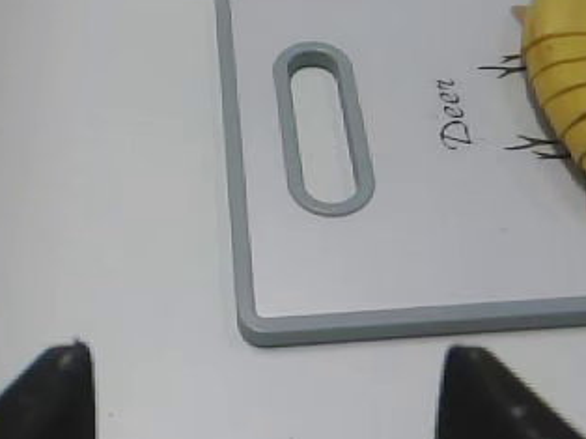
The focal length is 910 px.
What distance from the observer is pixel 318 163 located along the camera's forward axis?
430 mm

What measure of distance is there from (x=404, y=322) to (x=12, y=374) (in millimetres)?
159

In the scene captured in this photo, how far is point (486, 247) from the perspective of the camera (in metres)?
0.40

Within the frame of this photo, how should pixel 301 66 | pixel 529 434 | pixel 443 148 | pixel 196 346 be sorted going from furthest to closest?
pixel 301 66
pixel 443 148
pixel 196 346
pixel 529 434

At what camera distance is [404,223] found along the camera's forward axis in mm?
409

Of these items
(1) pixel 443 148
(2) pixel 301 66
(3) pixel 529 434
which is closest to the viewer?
(3) pixel 529 434

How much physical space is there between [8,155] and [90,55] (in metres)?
0.07

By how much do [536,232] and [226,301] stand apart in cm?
13.9

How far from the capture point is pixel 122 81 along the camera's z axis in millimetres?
462

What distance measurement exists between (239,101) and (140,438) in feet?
0.57

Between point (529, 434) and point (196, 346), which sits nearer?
point (529, 434)

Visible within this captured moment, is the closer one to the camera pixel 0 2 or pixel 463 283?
pixel 463 283

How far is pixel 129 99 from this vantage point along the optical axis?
0.46 metres

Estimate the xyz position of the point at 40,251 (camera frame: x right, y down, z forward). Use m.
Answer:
(-0.112, 0.014, 0.401)

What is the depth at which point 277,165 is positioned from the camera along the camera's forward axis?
427 millimetres

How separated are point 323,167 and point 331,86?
2.08 inches

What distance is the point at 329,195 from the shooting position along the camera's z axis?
41.8 centimetres

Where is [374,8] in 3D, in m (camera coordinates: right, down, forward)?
(0.044, -0.114, 0.490)

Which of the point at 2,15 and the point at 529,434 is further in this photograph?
the point at 2,15

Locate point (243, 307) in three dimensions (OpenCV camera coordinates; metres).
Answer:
(-0.021, 0.036, 0.382)

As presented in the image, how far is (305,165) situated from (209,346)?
0.334 feet

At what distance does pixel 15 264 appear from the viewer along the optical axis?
39.7 centimetres

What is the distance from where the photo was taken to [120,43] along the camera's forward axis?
47.9 cm
